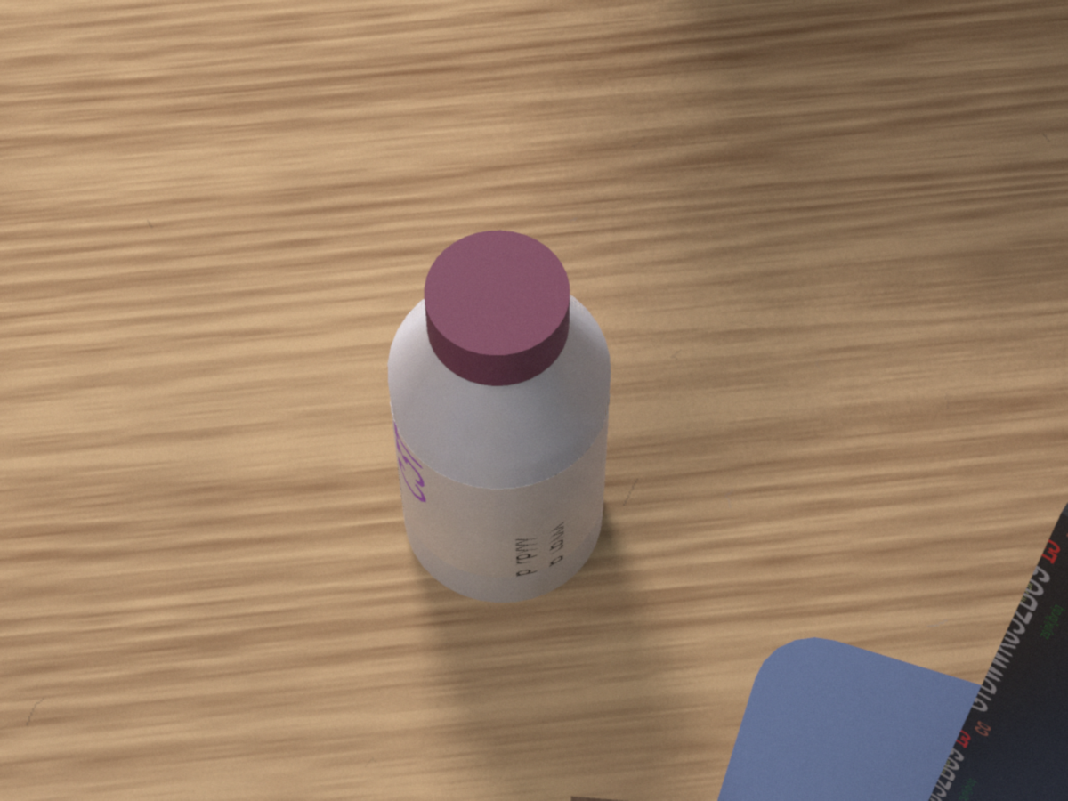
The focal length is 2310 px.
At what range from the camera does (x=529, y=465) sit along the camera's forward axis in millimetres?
492

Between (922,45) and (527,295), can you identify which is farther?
(922,45)

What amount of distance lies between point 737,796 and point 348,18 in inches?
9.61

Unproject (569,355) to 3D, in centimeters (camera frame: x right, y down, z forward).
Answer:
(0.7, -0.9, 48.6)

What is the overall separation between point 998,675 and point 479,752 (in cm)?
17.9

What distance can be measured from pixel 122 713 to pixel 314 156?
0.531ft

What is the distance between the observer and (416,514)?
0.533m

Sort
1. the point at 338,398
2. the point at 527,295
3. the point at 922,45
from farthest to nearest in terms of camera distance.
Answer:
1. the point at 922,45
2. the point at 338,398
3. the point at 527,295

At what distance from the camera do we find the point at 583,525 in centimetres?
53.7

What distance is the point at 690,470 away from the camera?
1.871 ft

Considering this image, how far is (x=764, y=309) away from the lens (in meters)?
0.592

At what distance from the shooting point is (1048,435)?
575 mm

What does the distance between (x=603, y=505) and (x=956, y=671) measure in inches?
3.68

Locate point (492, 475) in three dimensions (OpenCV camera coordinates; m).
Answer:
(-0.009, 0.016, 0.494)

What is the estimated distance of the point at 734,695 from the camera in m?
0.542

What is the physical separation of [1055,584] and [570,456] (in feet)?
0.542

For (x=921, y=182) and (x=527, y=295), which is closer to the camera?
(x=527, y=295)

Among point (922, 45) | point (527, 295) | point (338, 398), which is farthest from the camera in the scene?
point (922, 45)

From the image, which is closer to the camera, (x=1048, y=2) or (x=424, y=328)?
(x=424, y=328)

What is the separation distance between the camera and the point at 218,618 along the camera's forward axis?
551mm

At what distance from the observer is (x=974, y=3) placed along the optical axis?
639 millimetres

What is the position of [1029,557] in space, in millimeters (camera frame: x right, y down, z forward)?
(120, 38, 559)
